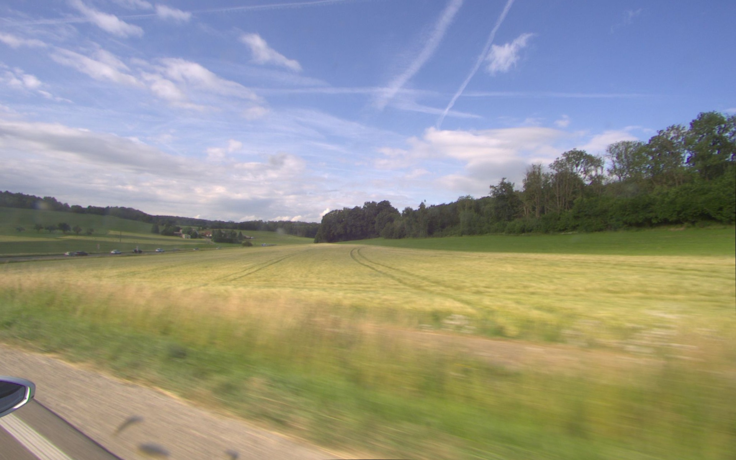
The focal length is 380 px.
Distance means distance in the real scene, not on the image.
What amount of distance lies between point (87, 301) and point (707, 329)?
1419cm

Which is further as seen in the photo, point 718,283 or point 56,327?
point 718,283

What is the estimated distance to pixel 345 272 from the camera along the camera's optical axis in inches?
1333

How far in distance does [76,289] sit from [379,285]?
1501 centimetres

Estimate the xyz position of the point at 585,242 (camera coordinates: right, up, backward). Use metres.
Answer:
(42.31, -1.08, -73.31)

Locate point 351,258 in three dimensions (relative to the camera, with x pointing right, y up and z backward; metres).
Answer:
(-2.90, -3.43, -63.51)

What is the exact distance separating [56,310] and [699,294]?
20.6 meters

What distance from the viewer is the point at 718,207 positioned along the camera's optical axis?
7014cm

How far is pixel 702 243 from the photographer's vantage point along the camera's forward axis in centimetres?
5226

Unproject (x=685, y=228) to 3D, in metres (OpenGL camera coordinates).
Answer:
(64.37, 1.71, -76.36)

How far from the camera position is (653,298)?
558 inches

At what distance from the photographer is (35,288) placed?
1006cm

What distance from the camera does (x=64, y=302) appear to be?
28.3ft

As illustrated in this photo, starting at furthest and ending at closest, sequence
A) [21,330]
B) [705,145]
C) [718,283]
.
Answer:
[705,145], [718,283], [21,330]

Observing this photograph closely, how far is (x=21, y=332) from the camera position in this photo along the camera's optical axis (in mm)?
5668

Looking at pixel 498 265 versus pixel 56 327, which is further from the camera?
pixel 498 265

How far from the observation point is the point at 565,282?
20.1 metres

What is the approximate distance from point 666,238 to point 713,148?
31850 millimetres

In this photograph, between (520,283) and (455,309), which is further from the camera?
(520,283)

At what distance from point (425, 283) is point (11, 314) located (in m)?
18.7

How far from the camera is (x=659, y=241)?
6077 cm

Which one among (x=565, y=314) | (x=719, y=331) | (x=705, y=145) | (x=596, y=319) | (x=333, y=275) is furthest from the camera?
(x=705, y=145)

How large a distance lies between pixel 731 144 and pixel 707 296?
90747 mm
